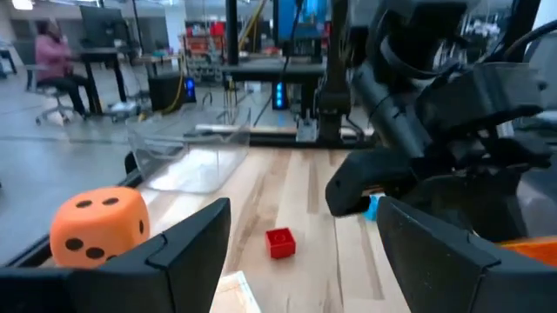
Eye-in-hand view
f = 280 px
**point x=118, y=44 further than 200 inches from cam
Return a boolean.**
False

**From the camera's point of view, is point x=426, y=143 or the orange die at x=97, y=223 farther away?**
orange die at x=97, y=223

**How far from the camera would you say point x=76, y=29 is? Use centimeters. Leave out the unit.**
365.2

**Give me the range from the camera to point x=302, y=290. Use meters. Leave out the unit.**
0.302

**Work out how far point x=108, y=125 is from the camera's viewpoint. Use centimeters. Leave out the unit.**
370.5

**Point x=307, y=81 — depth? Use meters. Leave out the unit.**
1.095

